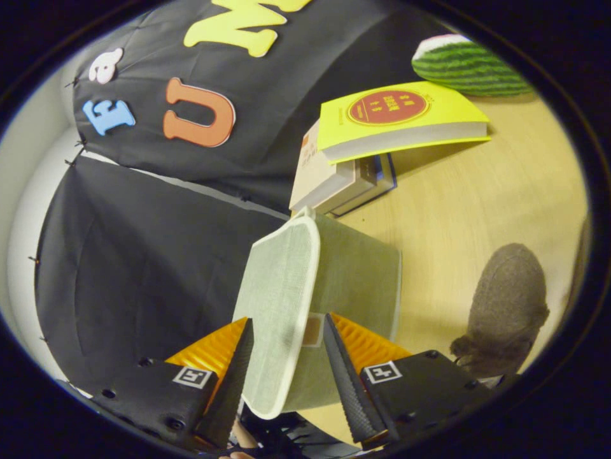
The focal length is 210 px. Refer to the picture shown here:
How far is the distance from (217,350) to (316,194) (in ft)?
1.090

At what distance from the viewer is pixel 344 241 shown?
0.209m

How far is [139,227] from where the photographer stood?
0.823 metres

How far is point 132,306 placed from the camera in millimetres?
678

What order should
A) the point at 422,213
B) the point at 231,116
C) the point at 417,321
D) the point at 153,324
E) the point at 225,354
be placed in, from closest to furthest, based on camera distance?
1. the point at 225,354
2. the point at 417,321
3. the point at 422,213
4. the point at 231,116
5. the point at 153,324

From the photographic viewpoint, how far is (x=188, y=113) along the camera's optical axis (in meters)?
0.550

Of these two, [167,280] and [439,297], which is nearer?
[439,297]

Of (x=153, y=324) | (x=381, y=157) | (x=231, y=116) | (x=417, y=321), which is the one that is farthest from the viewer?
(x=153, y=324)

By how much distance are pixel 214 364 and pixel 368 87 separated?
2.060 feet

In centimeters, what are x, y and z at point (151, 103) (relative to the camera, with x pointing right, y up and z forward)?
(-59.6, 59.7, 47.9)

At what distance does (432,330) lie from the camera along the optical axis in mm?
190

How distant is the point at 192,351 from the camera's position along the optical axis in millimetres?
75

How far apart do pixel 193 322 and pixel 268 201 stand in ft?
2.707

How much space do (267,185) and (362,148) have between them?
0.678 metres

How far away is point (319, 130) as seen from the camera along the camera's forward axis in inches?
12.44

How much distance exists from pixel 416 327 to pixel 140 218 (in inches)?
48.01

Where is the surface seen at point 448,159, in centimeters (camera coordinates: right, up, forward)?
(23.1, 12.5, 24.6)

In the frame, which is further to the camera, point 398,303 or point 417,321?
point 398,303

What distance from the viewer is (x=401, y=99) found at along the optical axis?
0.791 feet

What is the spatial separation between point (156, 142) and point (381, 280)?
1066 mm

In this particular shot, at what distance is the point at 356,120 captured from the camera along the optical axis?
0.904 ft

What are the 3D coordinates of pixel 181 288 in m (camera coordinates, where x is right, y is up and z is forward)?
(-0.615, -0.341, 0.848)

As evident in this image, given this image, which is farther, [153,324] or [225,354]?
[153,324]
